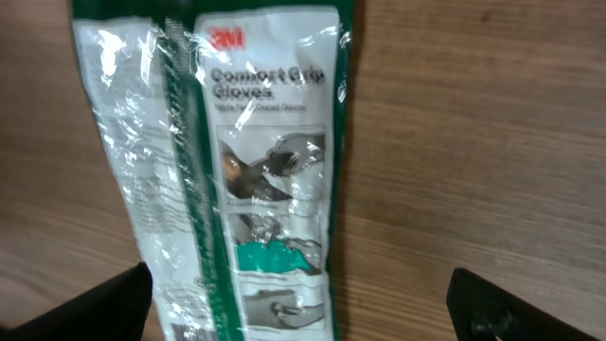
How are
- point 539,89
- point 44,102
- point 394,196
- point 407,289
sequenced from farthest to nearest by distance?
1. point 44,102
2. point 407,289
3. point 394,196
4. point 539,89

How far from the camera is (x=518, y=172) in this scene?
140mm

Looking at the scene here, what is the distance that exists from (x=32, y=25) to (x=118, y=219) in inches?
5.36

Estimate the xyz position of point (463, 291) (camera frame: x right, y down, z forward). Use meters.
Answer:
(0.046, 0.035, 0.087)

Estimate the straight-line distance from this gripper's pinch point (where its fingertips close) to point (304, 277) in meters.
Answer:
0.084

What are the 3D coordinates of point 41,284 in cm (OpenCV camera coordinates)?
(-26.0, 11.6, 30.6)

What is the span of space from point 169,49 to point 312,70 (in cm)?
6.6

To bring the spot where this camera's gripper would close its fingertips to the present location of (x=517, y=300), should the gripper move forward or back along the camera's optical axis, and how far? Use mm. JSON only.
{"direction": "back", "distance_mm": 24}

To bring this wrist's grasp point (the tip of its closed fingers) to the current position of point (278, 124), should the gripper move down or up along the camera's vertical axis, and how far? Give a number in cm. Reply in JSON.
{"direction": "up", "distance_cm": 5.5}

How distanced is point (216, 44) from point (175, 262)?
5.24 inches

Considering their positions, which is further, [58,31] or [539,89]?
[58,31]

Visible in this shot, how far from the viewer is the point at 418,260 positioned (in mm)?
173

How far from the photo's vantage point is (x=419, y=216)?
16.2 cm

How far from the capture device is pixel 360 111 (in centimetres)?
15.0

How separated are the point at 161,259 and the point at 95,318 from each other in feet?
0.430

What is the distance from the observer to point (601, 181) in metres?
0.132

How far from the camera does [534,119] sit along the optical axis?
5.13 inches

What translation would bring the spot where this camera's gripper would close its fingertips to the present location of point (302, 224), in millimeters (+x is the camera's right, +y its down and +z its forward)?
(1, -6, 66)

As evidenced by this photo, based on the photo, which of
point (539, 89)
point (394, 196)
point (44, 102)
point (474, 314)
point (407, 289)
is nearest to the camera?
point (474, 314)

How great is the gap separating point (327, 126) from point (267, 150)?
30mm

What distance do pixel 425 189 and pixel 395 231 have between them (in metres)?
0.030

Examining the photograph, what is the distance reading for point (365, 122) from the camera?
5.95 inches

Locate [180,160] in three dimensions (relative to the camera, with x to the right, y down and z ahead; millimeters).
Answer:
(-63, -5, 160)

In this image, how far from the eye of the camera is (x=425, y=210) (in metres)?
0.160

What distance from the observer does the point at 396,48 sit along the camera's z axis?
0.441ft

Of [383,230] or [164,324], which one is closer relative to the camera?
[383,230]
